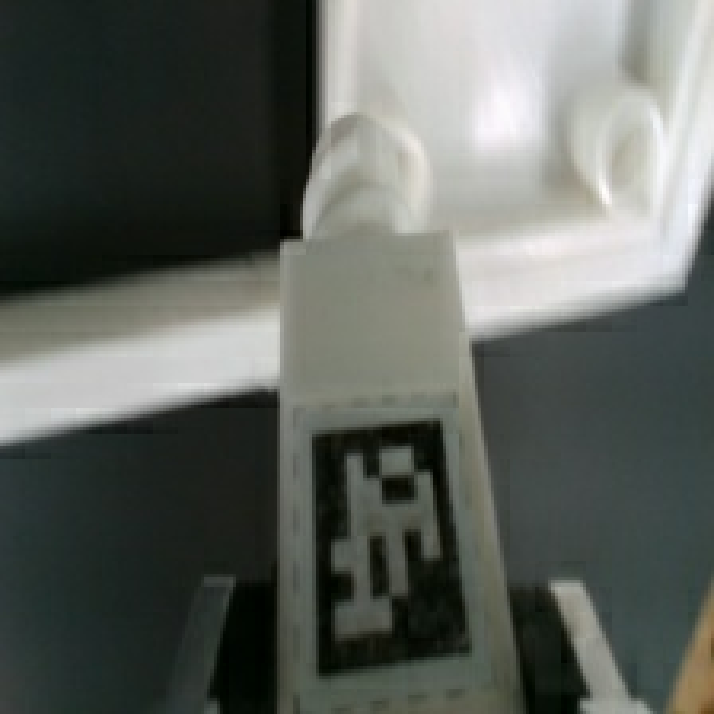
<question>the depth at the spot at pixel <62, 291>, in centimetres? Roughly is fine.</question>
<answer>Its depth is about 21 cm.</answer>
<question>In this picture, how far from the camera is the spot at pixel <543, 568>, in centimetres? Roughly is fine.</question>
<answer>The depth is 35 cm.</answer>
<question>Tell me if the spot at pixel <116, 301> is nearer to the camera than 10 cm. (Y/N)</question>
<answer>N</answer>
<question>Please tell me the depth of the spot at pixel <129, 176> as seen from the camera. Measure in centimetres. Roughly is fine.</question>
<answer>The camera is 21 cm from the spot at pixel <129, 176>.</answer>
<question>Estimate how far from the lens the spot at pixel <527, 272> is. Measure in centimetres. Roughly is fine.</question>
<answer>24 cm.</answer>
<question>Could you work out the distance between the spot at pixel <543, 568> and the spot at pixel <527, 272>, in centimetres? Roughly is fine.</question>
<answer>16 cm</answer>
